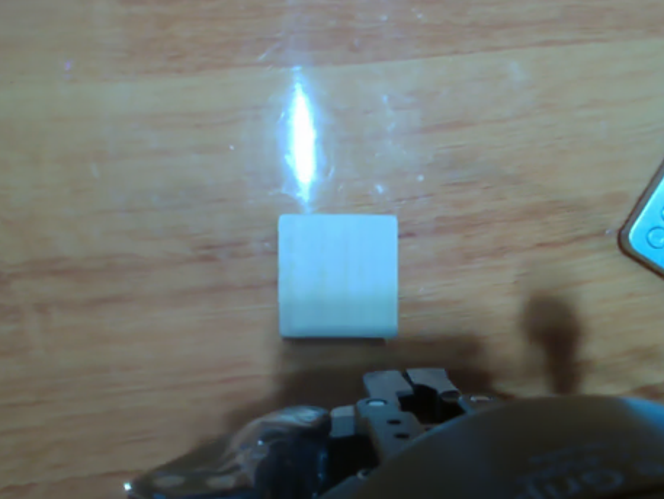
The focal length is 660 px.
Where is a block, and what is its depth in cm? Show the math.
Position in the image: (337, 249)
Opposite edges: (337, 216), (337, 336)
Size in the image = 336 - 216 = 120 px
Actual size ≈ 4.9 cm
Depth = focal length · actual size / size in the image = 660 · 4.9 / 120 = 27.0 cm
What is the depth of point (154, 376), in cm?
31.5
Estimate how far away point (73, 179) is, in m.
0.316
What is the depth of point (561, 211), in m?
0.310
